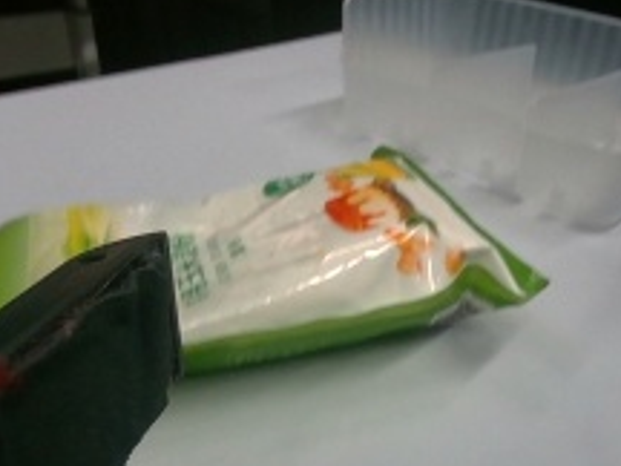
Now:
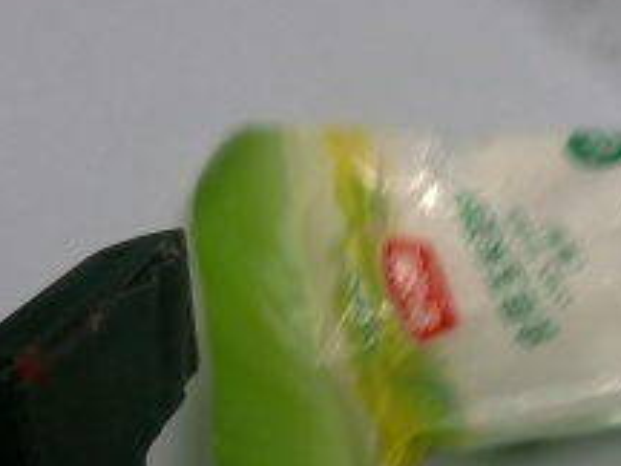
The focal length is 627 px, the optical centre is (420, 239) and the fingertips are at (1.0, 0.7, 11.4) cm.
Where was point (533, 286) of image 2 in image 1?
[208, 276]
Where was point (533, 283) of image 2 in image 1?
[208, 274]
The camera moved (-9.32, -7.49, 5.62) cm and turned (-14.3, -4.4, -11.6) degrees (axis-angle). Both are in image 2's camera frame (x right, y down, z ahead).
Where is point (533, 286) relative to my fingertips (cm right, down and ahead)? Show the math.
Same point in image 1: (208, 276)
Lens distortion: small
With the camera's turn undone = (208, 276) rotated by (14.3, 4.4, 11.6) degrees = (269, 81)
Shift in x = 269 - 533 = -264 px
Pixels from centre = 269 - 420 = -151 px
Depth = (focal length × move right - pixels from centre × move ahead) / shift = (627 × (-9.32) - (-151) × 5.62) / (-264) = (-5843.64 - (-848.62)) / (-264) = -4995.02 / (-264) = 18.9 cm
Right of the camera = (x - centre x) × depth / focal length = (533 - 420) × 18.9 / 627 = 3.4 cm
Down from the camera = (y - centre y) × depth / focal length = (286 - 239) × 18.9 / 627 = 1.4 cm
Offset = (right, down, depth) - fingertips = (3.4, 1.4, 18.9) - (1.0, 0.7, 11.4) = (2.4, 0.7, 7.5) cm
Between the fingers? no
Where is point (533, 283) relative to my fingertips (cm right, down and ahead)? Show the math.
Same point in image 1: (208, 274)
Lens distortion: small
With the camera's turn undone = (208, 274) rotated by (14.3, 4.4, 11.6) degrees = (269, 79)
Shift in x = 269 - 533 = -264 px
Pixels from centre = 269 - 420 = -151 px
Depth = (focal length × move right - pixels from centre × move ahead) / shift = (627 × (-9.32) - (-151) × 5.62) / (-264) = (-5843.64 - (-848.62)) / (-264) = -4995.02 / (-264) = 18.9 cm
Right of the camera = (x - centre x) × depth / focal length = (533 - 420) × 18.9 / 627 = 3.4 cm
Down from the camera = (y - centre y) × depth / focal length = (283 - 239) × 18.9 / 627 = 1.3 cm
Offset = (right, down, depth) - fingertips = (3.4, 1.3, 18.9) - (1.0, 0.7, 11.4) = (2.4, 0.6, 7.5) cm
Between the fingers? no
